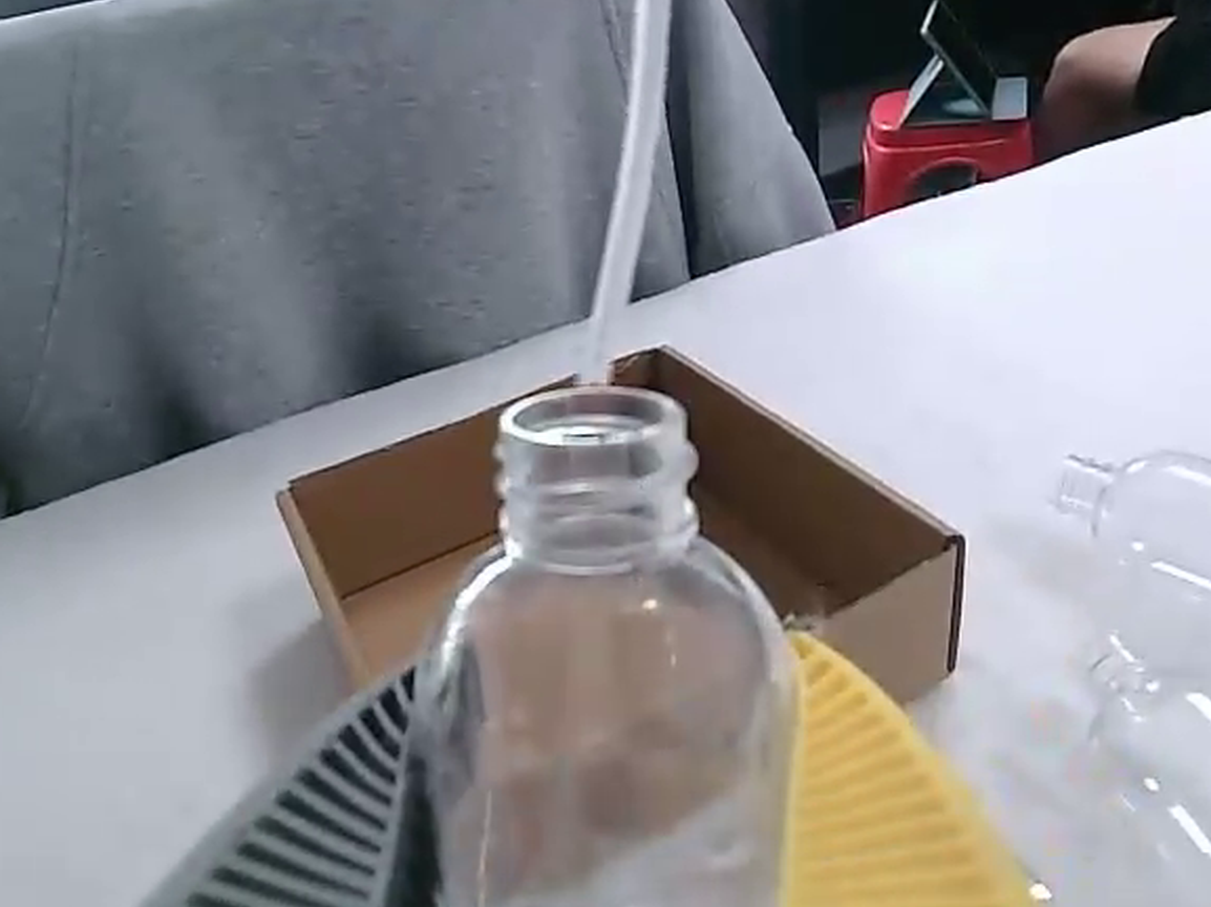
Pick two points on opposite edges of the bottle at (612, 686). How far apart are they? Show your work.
Real size ~ 4.1 cm
Endpoints: (420, 686), (792, 686)
Size in the image = 792 - 420 = 372 px
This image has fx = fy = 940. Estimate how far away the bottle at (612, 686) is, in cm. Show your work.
Depth = focal length * real size / size in the image = 940 * 4.1 / 372 = 10.4 cm
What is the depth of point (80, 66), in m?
0.36
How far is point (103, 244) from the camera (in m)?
0.39
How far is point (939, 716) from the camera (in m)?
0.26
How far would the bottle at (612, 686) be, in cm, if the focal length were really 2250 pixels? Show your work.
Depth = focal length * real size / size in the image = 2250 * 4.1 / 372 = 24.8 cm
